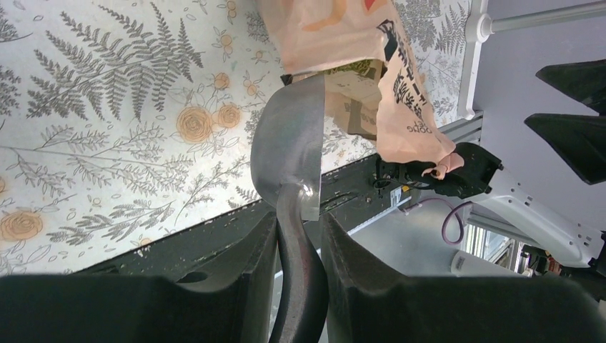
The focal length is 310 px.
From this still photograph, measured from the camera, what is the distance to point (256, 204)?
1.335ft

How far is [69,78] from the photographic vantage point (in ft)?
0.854

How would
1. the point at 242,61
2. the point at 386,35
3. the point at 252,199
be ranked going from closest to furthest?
the point at 386,35 < the point at 242,61 < the point at 252,199

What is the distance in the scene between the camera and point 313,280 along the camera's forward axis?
0.339 feet

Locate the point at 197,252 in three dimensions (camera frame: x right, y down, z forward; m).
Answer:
(-0.129, 0.094, 0.370)

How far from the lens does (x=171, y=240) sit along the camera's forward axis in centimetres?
34.7

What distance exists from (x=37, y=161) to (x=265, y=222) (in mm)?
257

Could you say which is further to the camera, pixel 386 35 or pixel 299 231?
pixel 386 35

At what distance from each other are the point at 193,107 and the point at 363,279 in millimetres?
309

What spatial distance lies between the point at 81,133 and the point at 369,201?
1.413 ft

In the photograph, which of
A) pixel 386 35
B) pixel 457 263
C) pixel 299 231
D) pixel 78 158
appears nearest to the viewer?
pixel 299 231

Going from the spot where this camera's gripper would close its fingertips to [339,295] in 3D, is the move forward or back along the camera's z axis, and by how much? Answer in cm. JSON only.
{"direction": "back", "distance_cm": 7.3}

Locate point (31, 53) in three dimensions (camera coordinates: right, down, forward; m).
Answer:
(-0.218, -0.097, 0.243)

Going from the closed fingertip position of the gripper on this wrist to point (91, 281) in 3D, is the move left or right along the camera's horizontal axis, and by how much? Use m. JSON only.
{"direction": "left", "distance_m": 0.021}

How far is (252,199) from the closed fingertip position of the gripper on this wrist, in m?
0.262

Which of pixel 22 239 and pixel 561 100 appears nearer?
pixel 22 239

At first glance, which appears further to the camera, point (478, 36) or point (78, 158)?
point (478, 36)

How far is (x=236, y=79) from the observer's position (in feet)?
1.161

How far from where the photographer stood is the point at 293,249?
116 millimetres

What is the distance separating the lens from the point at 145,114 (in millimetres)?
303

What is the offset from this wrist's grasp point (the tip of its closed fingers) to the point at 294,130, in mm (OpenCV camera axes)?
(-3, -41, 7)

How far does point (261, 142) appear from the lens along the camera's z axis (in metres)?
0.163

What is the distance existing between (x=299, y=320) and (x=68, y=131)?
11.14 inches

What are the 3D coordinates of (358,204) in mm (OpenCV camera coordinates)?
(93, 52, 534)

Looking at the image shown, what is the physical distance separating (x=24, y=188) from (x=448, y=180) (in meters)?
0.523

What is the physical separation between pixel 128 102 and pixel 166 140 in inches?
1.95

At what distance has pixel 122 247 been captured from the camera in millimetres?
317
